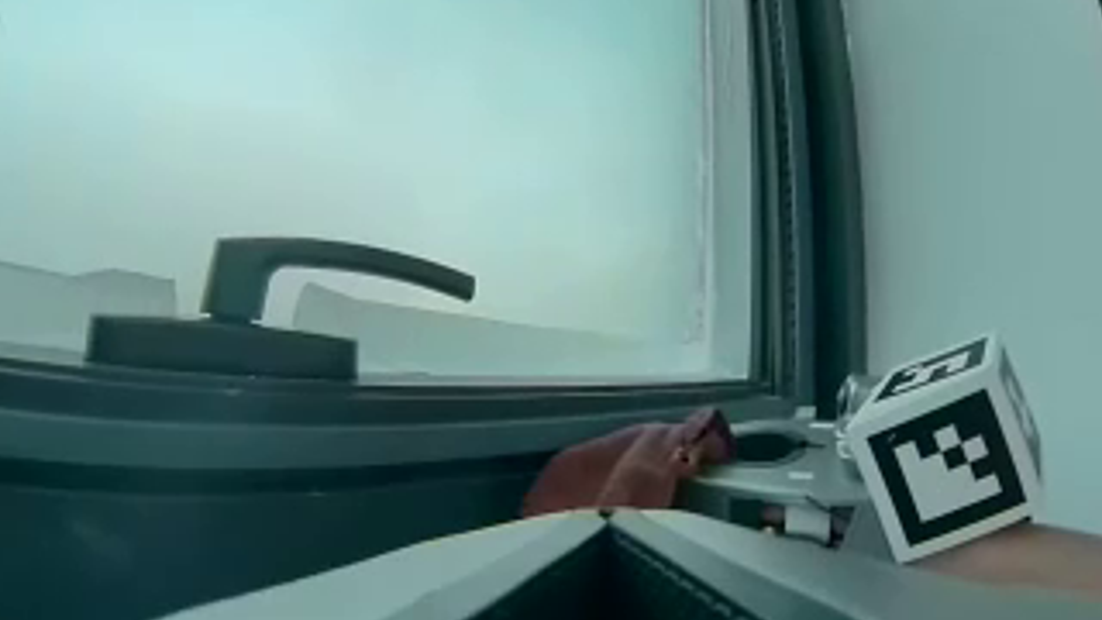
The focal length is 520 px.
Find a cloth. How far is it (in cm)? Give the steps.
Position in the image: (628, 470)
Edges: (527, 496), (732, 447)
Size in pixels = √((732 − 527)² + (496 − 447)²) = 211 px
Real size ≈ 10.9 cm
Depth = focal length × real size ÷ size in pixels = 520 × 10.9 ÷ 211 = 26.9 cm
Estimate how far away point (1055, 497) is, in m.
0.326
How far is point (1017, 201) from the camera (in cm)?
38.6
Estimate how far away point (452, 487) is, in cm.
23.0
